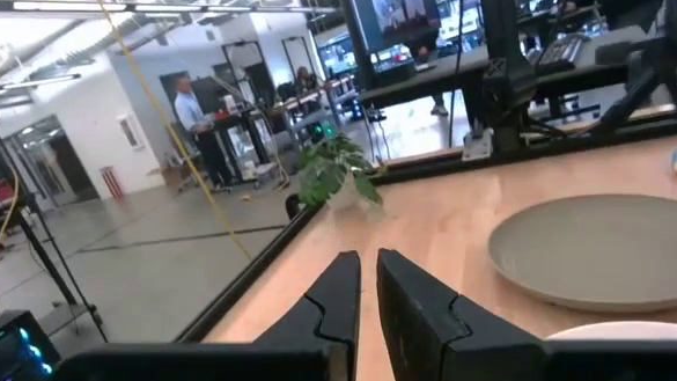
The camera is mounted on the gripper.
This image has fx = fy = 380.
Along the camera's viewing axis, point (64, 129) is 455.9 centimeters out.
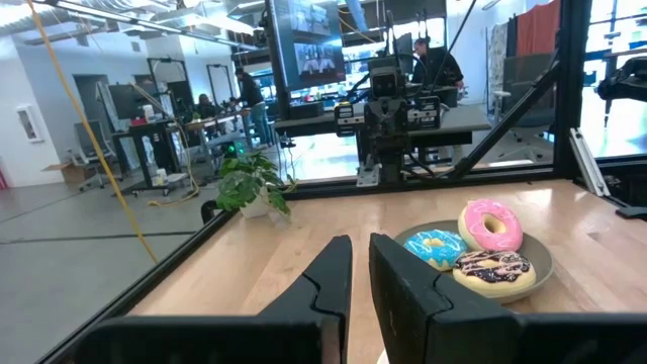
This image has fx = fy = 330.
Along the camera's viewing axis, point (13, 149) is 436.6 centimeters out.
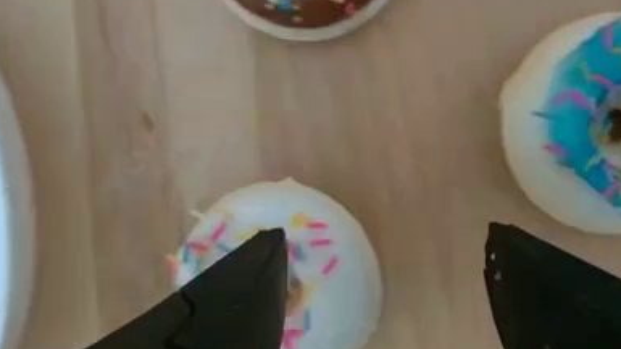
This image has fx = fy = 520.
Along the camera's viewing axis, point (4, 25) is 14.1 centimeters out.
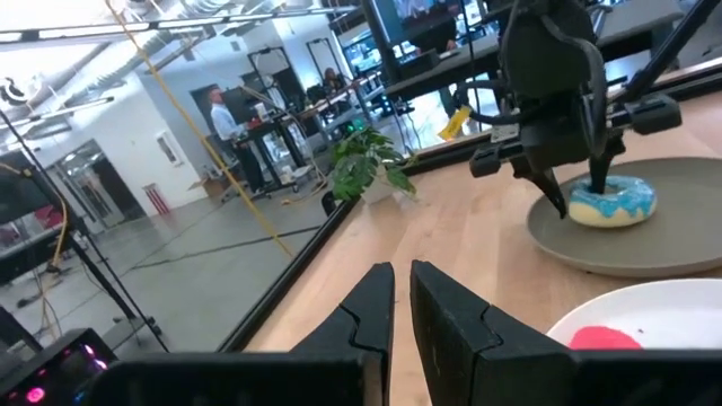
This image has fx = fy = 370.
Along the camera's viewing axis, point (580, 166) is 51.3 centimeters out.
